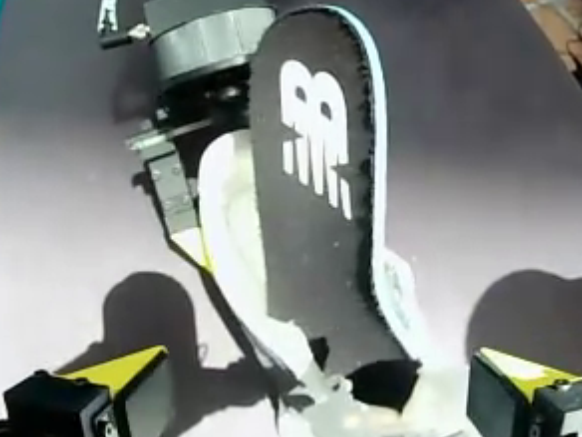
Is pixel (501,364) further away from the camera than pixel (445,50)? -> No.
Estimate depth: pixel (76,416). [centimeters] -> 6.6
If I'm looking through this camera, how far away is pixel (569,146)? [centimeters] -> 34.2
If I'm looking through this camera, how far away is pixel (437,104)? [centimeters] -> 35.5
